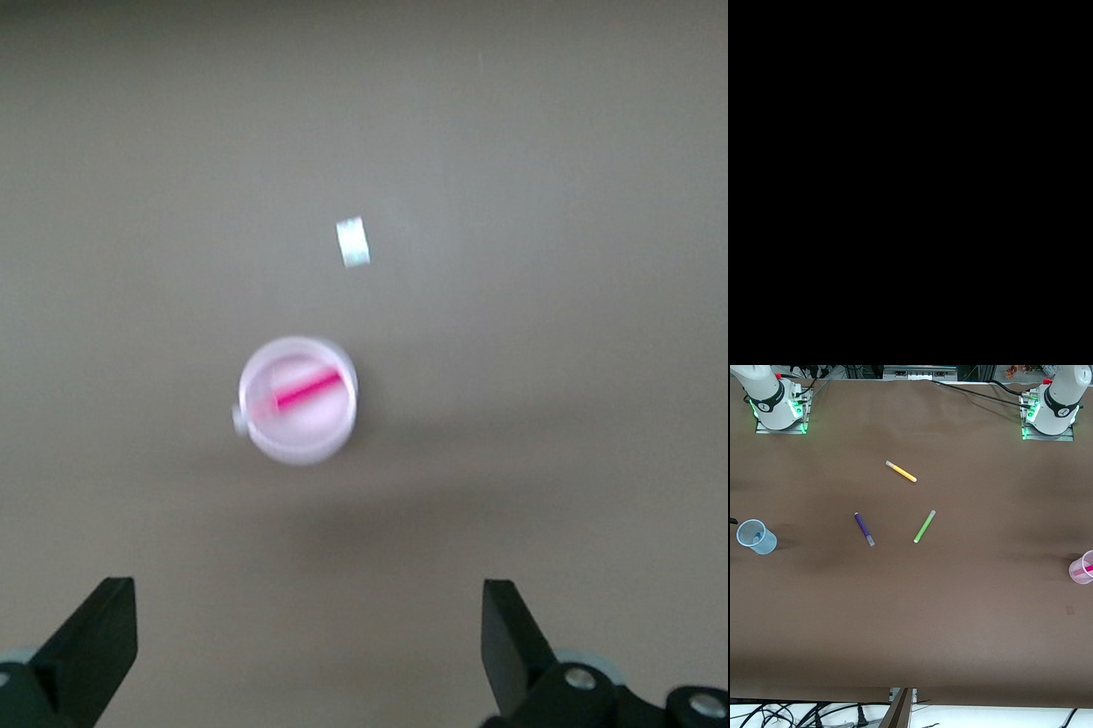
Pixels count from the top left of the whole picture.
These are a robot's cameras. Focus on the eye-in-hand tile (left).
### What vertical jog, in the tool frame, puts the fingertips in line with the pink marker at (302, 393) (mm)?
Up by 10 mm.

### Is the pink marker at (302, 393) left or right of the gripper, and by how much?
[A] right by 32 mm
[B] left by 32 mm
B

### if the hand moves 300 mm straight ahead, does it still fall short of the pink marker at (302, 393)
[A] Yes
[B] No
A

